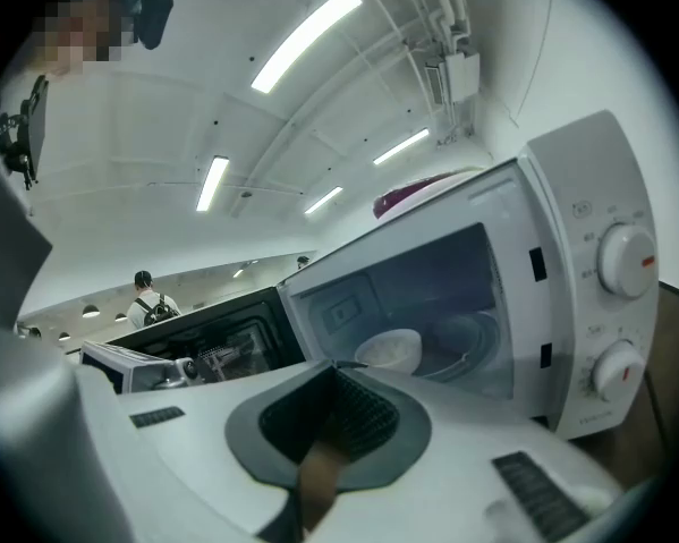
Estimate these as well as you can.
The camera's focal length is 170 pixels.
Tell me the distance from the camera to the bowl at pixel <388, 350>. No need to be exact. Roughly 24 cm from the viewpoint.
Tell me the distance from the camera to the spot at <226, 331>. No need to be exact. Roughly 23 cm from the viewpoint.
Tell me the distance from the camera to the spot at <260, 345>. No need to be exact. Roughly 26 cm from the viewpoint.
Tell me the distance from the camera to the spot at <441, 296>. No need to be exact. Roughly 38 cm from the viewpoint.
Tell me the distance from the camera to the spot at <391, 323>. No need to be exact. Roughly 45 cm from the viewpoint.
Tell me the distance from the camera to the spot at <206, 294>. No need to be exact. Roughly 392 cm from the viewpoint.
